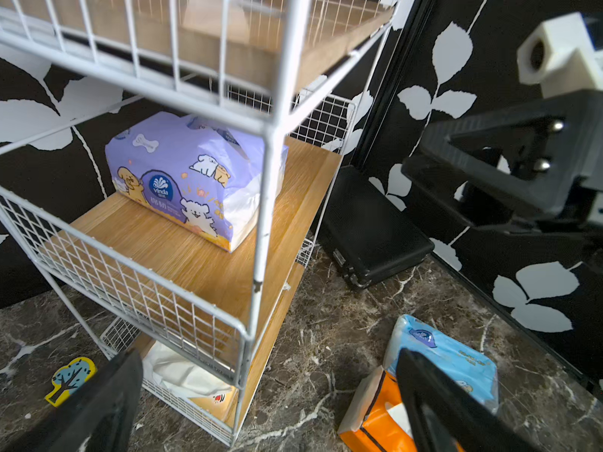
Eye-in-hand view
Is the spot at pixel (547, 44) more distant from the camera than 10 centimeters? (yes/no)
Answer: yes
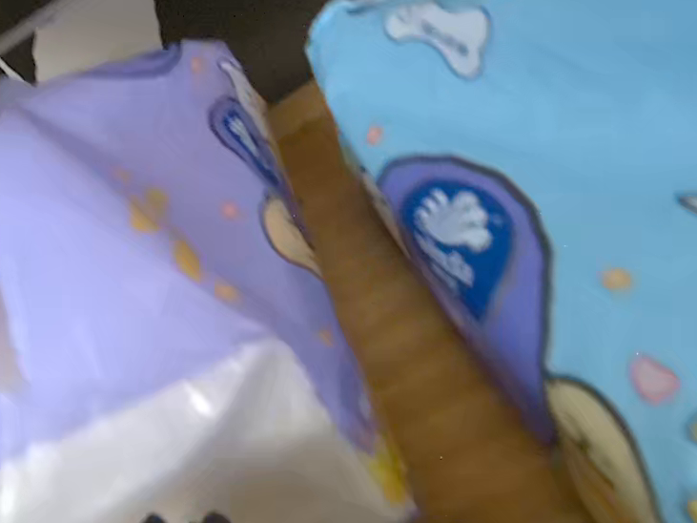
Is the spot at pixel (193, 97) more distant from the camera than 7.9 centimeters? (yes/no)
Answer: yes
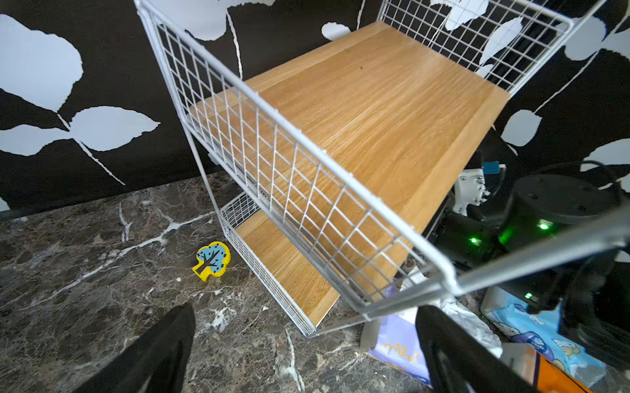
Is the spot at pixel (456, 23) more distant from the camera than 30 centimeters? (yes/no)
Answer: yes
